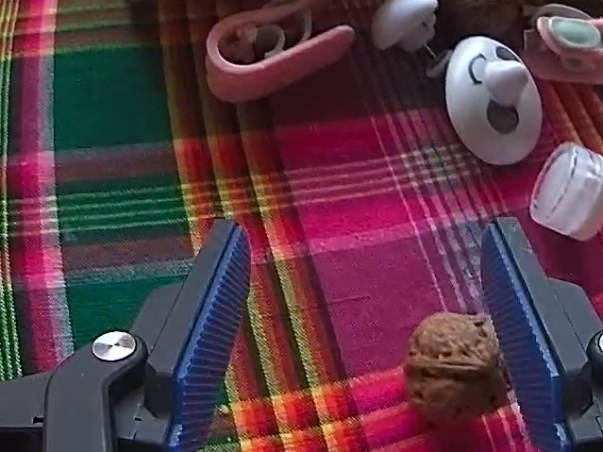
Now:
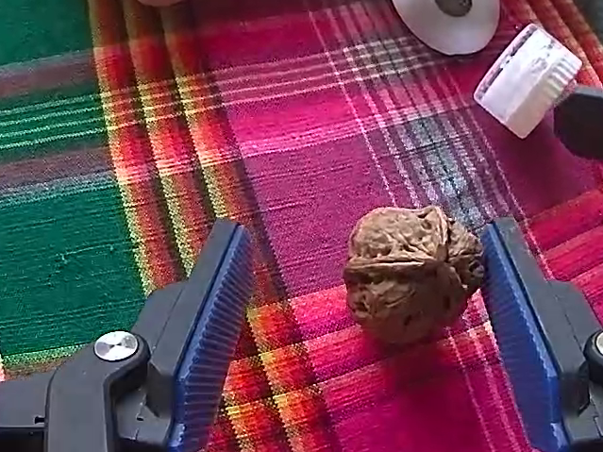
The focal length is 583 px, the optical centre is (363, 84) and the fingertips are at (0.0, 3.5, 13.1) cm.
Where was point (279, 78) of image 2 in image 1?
[345, 181]
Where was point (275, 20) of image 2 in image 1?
[341, 125]
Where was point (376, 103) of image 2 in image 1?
[428, 207]
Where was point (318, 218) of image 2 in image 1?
[376, 310]
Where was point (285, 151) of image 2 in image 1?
[348, 249]
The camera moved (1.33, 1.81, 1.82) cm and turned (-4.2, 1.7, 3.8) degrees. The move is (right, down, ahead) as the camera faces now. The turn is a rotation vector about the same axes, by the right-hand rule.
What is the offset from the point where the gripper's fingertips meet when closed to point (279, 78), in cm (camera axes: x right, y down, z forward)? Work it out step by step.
Same point in image 1: (345, 181)
Lens distortion: small
Without the rotation = (345, 181) rotated by (4.2, -1.7, -3.8) degrees = (333, 139)
Parallax in y = 139 - 78 = 61 px
Pixels from centre = 139 - 84 = 55 px
Depth = (focal length × move down - pixels from centre × move ahead) / parallax = (583 × 1.81 - 55 × 1.82) / 61 = (1055.23 - 100.1) / 61 = 955.13 / 61 = 15.7 cm
Right of the camera = (x - centre x) × depth / focal length = (279 - 363) × 15.7 / 583 = -2.3 cm
Down from the camera = (y - centre y) × depth / focal length = (78 - 84) × 15.7 / 583 = -0.2 cm
From the fingertips = (right, down, depth) - fingertips = (-2.3, -0.2, 15.7) - (0.0, 3.5, 13.1) = (-2.3, -3.7, 2.6) cm
Between the fingers? no
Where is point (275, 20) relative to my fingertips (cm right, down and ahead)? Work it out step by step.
Same point in image 1: (341, 125)
Lens distortion: small
Without the rotation = (341, 125) rotated by (4.2, -1.7, -3.8) degrees = (325, 84)
Parallax in y = 84 - 20 = 64 px
Pixels from centre = 84 - 84 = 0 px
Depth = (focal length × move down - pixels from centre × move ahead) / parallax = (583 × 1.81 - 0 × 1.82) / 64 = (1055.23 - 0) / 64 = 1055.23 / 64 = 16.5 cm
Right of the camera = (x - centre x) × depth / focal length = (275 - 363) × 16.5 / 583 = -2.5 cm
Down from the camera = (y - centre y) × depth / focal length = (20 - 84) × 16.5 / 583 = -1.8 cm
From the fingertips = (right, down, depth) - fingertips = (-2.5, -1.8, 16.5) - (0.0, 3.5, 13.1) = (-2.5, -5.3, 3.4) cm
Between the fingers? no
